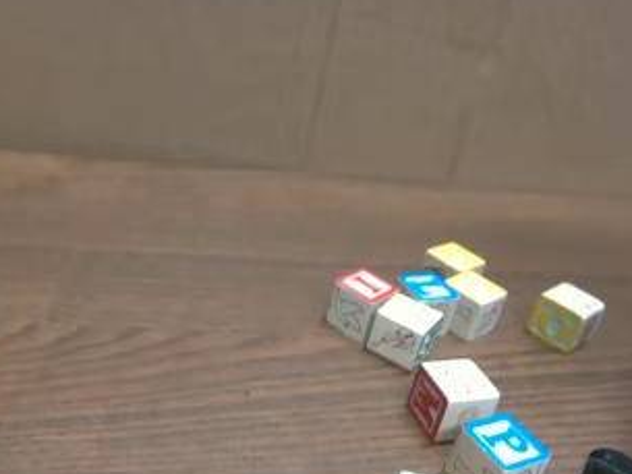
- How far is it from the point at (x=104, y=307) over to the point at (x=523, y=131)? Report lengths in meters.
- roughly 0.447 m
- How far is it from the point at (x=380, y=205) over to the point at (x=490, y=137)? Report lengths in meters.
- roughly 0.141 m
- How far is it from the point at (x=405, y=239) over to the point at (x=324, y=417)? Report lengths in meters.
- roughly 0.231 m
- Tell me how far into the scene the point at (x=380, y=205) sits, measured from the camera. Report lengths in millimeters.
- roughly 605 mm
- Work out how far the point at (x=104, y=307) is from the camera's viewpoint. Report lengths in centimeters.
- roughly 39.7 cm
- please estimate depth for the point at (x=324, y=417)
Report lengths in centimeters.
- roughly 35.6 cm
